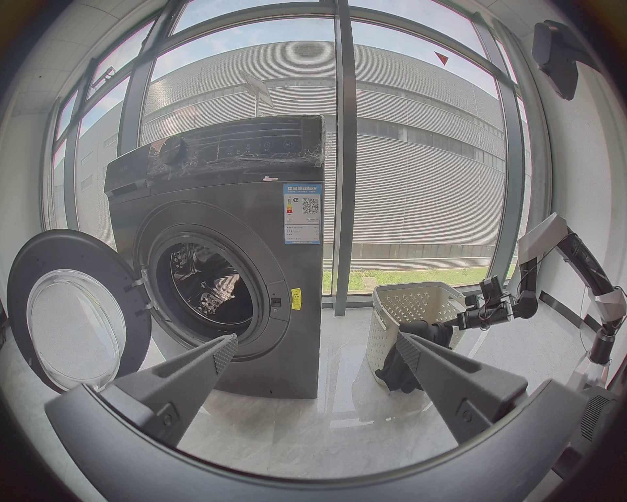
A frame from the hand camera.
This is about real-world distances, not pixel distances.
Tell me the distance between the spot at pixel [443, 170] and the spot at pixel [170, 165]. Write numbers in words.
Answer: One hundred thirty-one centimetres
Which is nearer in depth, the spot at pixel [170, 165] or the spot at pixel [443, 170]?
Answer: The spot at pixel [170, 165]
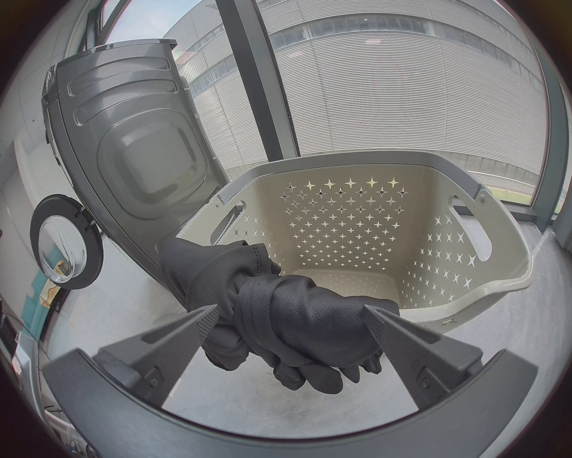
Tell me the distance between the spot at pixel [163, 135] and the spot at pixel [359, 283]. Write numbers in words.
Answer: Sixty-eight centimetres
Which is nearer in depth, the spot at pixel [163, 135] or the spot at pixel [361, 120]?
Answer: The spot at pixel [163, 135]
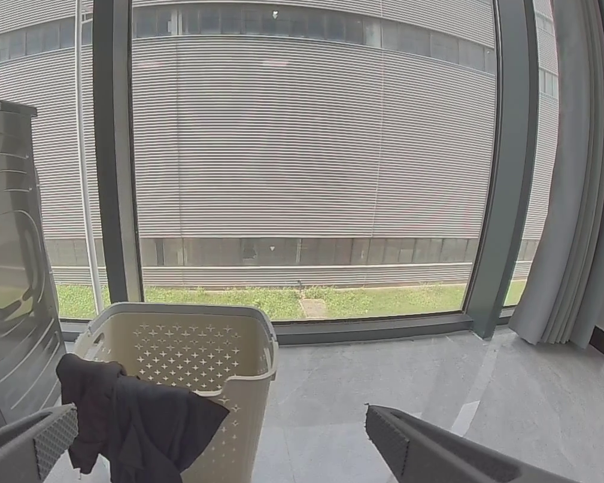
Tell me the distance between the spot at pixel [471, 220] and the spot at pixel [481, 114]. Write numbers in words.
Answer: Forty-three centimetres
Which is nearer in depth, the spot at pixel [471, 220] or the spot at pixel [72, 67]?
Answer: The spot at pixel [72, 67]
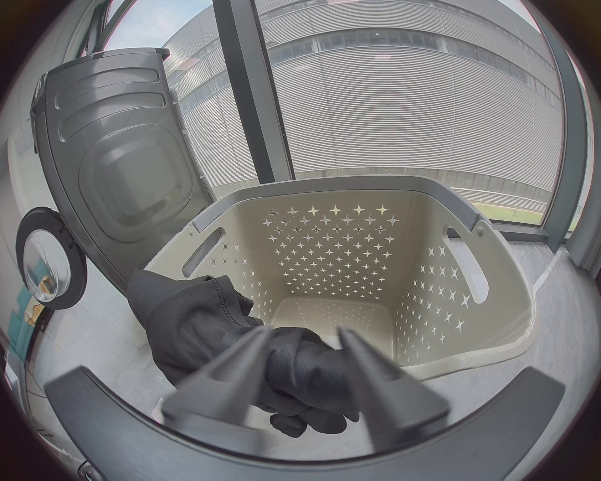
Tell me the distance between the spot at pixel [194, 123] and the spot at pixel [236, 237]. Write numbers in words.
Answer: Seventy-three centimetres
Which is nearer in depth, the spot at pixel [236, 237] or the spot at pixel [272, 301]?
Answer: The spot at pixel [236, 237]
